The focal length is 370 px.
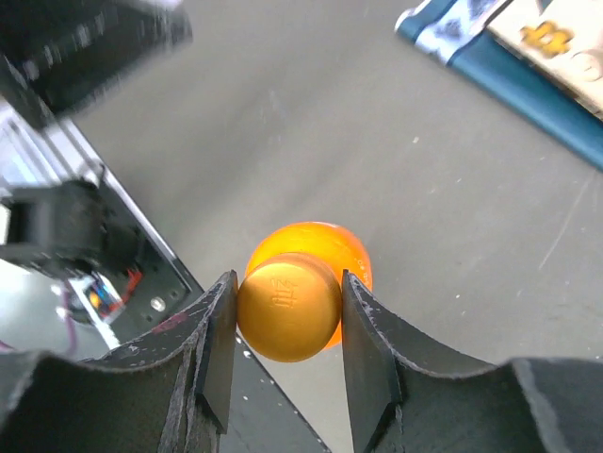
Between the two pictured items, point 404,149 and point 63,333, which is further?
point 63,333

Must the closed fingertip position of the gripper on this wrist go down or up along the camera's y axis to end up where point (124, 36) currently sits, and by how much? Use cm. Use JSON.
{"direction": "up", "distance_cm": 10.8}

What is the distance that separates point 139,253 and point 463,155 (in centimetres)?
38.2

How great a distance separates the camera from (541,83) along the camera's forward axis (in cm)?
37.2

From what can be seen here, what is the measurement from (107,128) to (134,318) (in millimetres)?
270

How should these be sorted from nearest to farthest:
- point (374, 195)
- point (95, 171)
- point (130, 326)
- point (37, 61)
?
point (37, 61)
point (374, 195)
point (130, 326)
point (95, 171)

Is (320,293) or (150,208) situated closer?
(320,293)

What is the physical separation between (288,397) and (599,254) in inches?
12.74

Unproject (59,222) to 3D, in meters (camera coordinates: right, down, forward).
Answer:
(-0.212, -0.006, 0.321)

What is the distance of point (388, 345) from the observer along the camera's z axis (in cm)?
8.0

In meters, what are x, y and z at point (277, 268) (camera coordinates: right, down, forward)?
(-0.009, 0.014, 0.134)

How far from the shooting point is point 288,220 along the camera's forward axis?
0.416 metres

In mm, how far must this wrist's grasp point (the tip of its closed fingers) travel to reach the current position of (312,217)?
263

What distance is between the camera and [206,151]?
46.3cm

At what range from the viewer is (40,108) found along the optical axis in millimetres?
155

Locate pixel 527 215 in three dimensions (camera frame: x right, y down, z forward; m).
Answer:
(0.220, -0.014, 0.356)

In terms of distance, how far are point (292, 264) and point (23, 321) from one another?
49.8 centimetres

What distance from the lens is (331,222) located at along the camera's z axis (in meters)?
0.403

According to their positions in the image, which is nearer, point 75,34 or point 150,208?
point 75,34

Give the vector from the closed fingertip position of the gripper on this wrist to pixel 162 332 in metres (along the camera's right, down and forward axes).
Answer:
(-0.029, 0.004, -0.063)

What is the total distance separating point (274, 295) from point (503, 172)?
0.331m

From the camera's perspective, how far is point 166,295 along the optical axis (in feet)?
1.391

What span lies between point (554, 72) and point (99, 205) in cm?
46.6

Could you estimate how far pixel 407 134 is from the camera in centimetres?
40.4

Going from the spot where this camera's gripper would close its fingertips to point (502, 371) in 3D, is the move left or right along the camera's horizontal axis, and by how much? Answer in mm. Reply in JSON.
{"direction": "right", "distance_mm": 23}

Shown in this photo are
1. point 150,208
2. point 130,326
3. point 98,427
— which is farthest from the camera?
point 150,208

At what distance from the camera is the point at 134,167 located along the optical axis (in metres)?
0.486
